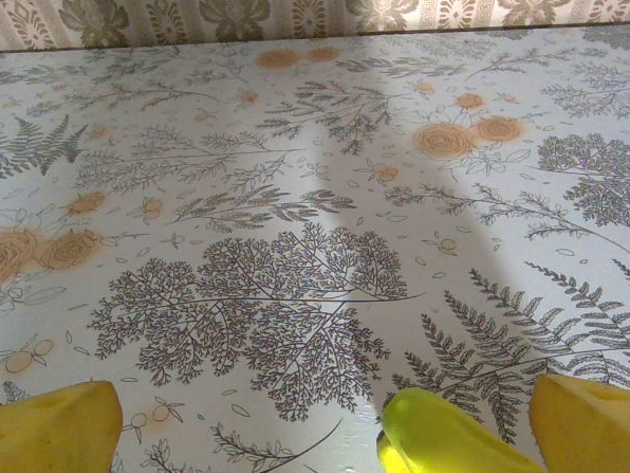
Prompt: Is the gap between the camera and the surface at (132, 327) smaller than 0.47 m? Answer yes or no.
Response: Yes.

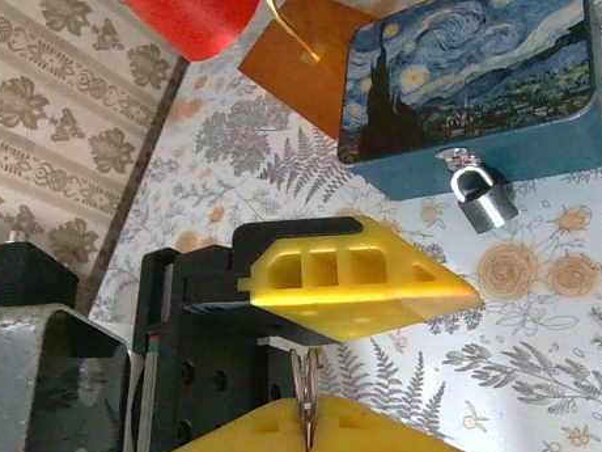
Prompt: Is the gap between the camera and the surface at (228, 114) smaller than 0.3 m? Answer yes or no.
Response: No.

